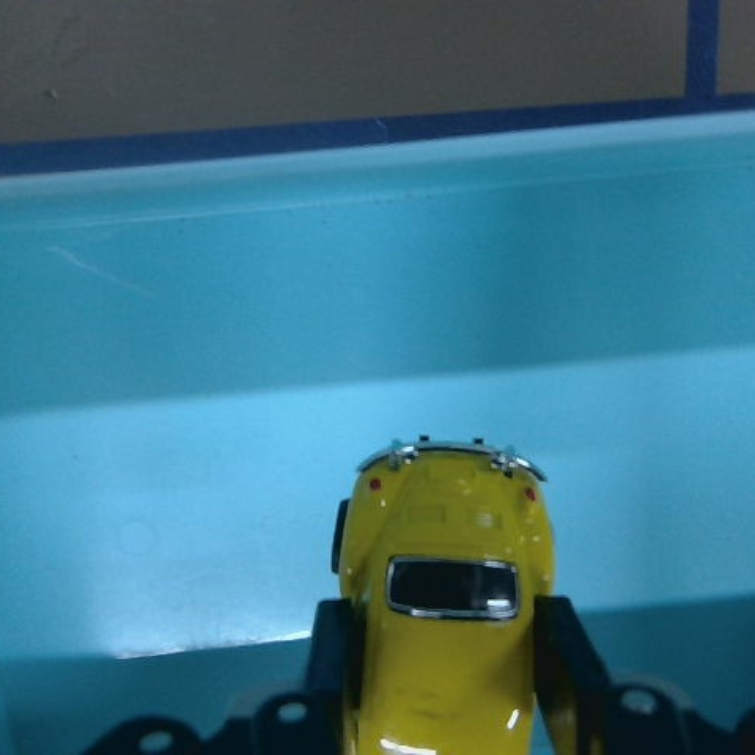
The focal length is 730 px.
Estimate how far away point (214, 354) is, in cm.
24.4
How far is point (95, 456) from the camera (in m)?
0.252
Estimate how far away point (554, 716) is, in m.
0.140
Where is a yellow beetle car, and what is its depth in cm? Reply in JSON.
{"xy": [442, 538], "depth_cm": 14.5}
